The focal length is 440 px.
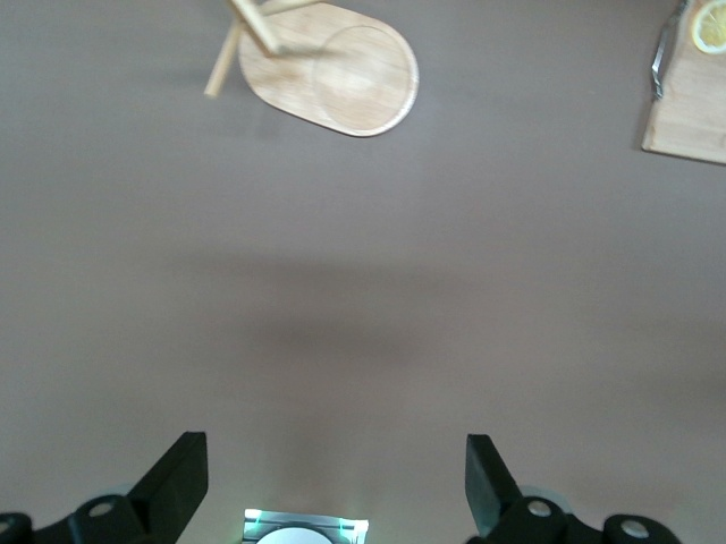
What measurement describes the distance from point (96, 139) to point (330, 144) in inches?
11.60

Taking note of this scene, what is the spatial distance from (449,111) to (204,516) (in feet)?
2.337

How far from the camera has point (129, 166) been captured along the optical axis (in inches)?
22.03

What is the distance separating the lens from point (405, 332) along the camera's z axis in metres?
0.632

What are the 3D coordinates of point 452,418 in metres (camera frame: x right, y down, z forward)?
(0.131, 0.217, 0.671)

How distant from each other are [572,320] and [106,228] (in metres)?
0.660

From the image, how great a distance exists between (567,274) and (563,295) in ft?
0.100

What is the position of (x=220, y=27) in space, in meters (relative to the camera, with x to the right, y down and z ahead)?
(-0.176, -0.301, 0.525)

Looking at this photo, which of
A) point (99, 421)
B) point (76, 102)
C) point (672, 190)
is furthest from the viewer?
point (99, 421)

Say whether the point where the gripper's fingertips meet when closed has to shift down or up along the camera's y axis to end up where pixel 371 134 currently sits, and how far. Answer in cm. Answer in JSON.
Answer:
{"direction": "up", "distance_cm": 24.3}

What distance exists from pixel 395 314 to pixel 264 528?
420 millimetres

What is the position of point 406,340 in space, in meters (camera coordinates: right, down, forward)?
(0.058, 0.092, 0.636)

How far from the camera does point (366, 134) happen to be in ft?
1.830

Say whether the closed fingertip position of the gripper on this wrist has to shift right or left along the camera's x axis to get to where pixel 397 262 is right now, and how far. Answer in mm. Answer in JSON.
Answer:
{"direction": "right", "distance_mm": 53}

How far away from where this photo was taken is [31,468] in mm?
663

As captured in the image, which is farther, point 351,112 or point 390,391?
point 390,391

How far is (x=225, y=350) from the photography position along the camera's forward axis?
62.8 cm

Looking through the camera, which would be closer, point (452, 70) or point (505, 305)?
point (452, 70)

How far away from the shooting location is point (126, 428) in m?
0.653

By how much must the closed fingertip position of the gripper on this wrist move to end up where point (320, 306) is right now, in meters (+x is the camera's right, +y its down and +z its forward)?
(-0.054, -0.021, 0.453)

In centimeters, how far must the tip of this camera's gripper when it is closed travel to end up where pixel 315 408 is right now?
51.6

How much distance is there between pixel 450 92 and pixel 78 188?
0.494 m

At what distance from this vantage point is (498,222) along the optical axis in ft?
1.961

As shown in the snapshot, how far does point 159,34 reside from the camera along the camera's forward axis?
1.720 feet

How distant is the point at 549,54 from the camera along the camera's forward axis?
1.796ft

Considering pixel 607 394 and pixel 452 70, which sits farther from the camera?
pixel 607 394

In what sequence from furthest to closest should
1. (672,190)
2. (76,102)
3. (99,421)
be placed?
(99,421) > (672,190) > (76,102)
